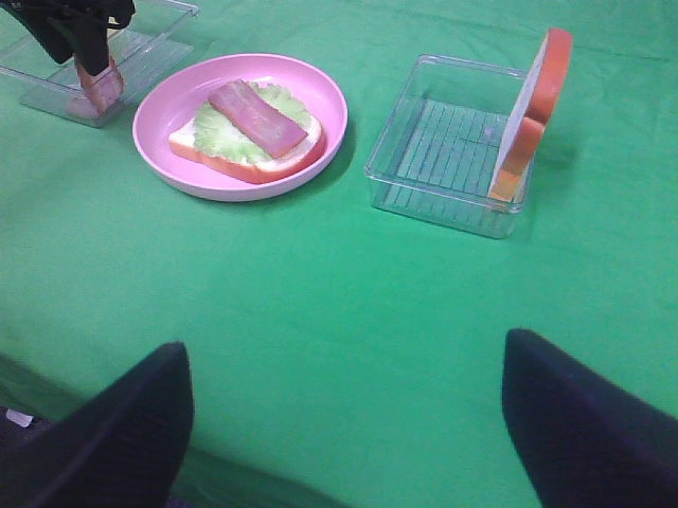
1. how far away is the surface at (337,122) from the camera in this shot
519 millimetres
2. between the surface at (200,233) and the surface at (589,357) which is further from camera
the surface at (200,233)
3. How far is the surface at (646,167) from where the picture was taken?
509 millimetres
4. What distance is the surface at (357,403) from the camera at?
361 millimetres
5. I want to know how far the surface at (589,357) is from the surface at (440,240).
142 millimetres
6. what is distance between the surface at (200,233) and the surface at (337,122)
172 millimetres
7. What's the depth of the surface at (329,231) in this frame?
458 millimetres
